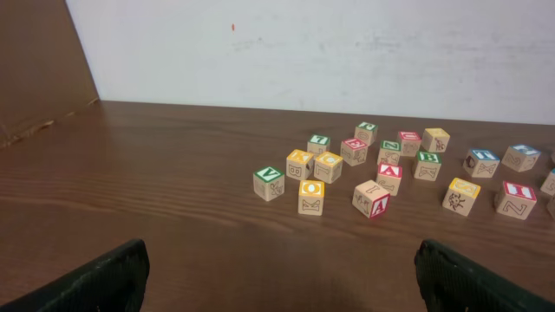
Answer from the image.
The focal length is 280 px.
In the approach direction, what's the distance between the fingertips and the yellow-faced cube @ (310, 187), in centimetres? No need to be exact.

22 cm

Would lining up on the yellow-faced cube @ (310, 187) mean heading right?

yes

